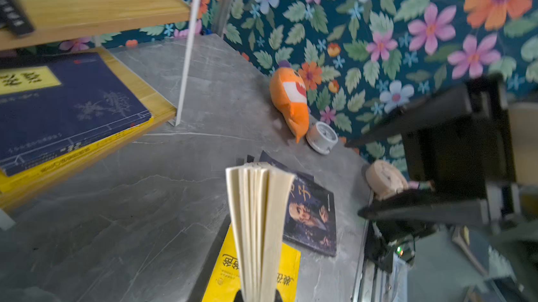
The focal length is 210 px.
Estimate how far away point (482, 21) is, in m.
0.496
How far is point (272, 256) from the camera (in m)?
0.069
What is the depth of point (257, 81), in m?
0.698
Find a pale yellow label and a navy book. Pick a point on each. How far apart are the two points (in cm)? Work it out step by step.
Pale yellow label: at (43, 77), depth ≈ 28.7 cm
Navy book: at (41, 109), depth ≈ 26.7 cm
Offset across the image ≈ 5.0 cm
Depth offset = 28.7 - 26.7 = 2.0 cm
Distance = sqrt(offset across the image^2 + depth offset^2) = sqrt(5.0^2 + 2.0^2) = 5.4 cm
